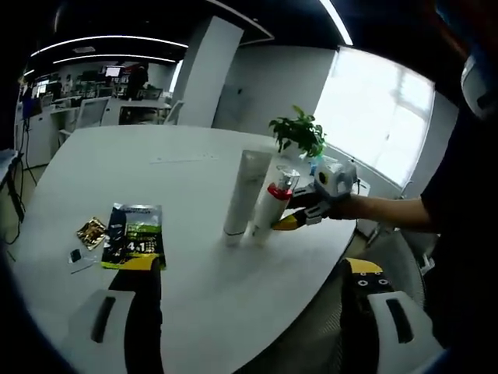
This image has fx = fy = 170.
Does the white tube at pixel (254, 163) have to move farther from or closer to the camera to get to the potted plant?
farther
Say whether the small bottle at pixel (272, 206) appears up or down from the potted plant in the image.
down
Imagine the robot picked up the potted plant and placed it at the small bottle. Would it have moved the object closer to the camera or farther from the camera?
closer
Is the small bottle too wide to fit between gripper fingers opened all the way to 90 millimetres? True or false?
False
